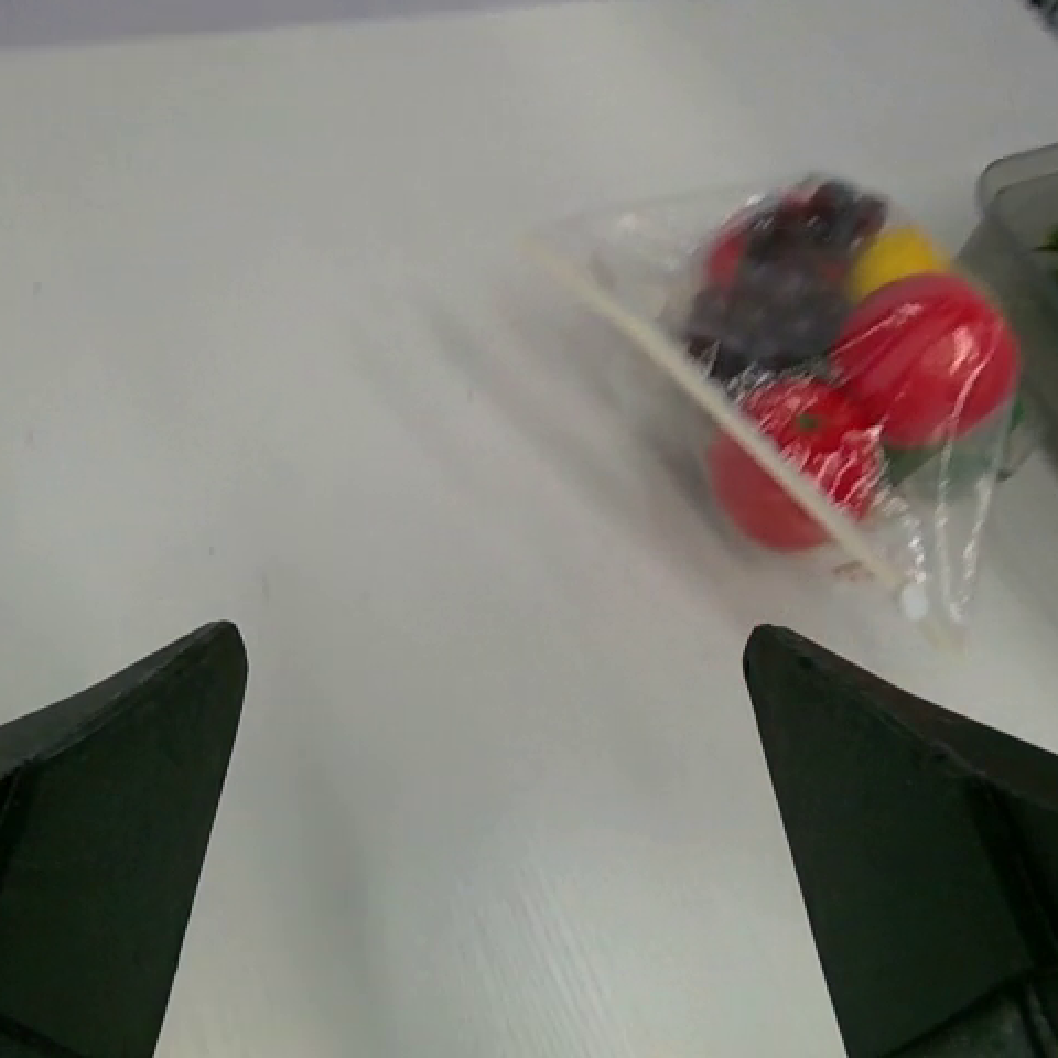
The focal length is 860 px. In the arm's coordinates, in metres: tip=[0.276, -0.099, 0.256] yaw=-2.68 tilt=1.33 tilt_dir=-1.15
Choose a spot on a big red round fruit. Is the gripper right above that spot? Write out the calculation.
Big red round fruit: at (922, 353)
Where the gripper would land: (398, 834)
Gap right in the image ≈ 0.207 m
Gap up in the image ≈ 0.191 m
Image right, in the arm's axes = (cos(yaw), sin(yaw)) = (cos(-2.68), sin(-2.68)) = (-0.895, -0.445)
Image up, in the arm's axes = (-sin(yaw), cos(yaw)) = (0.445, -0.895)
Move = gap right · image right + gap up · image up = 0.207 · (-0.895, -0.445) + 0.191 · (0.445, -0.895) = (-0.100, -0.263) m
Target = tip + move = (0.276, -0.099) + (-0.100, -0.263) = (0.176, -0.362) m
Distance to move = √((-0.100)² + (-0.263)²) = 0.281 m
Lined up (within 0.02 m)? 0.281 ≥ 0.02, so no
